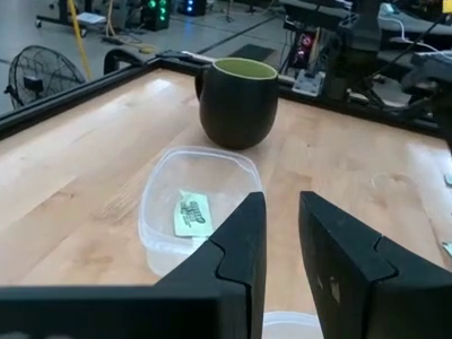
If I wanted my jaws lined up with the paper seen at 193,222, how far would I slide sideways? Measure in inches. Answer in a sentence.
=> Seen from the wrist camera, the paper seen at 193,222 is offset from the fingertips by 2.4 inches left.
Still short of the paper seen at 193,222 after the jaws advance 4 inches straight ahead?
=> yep
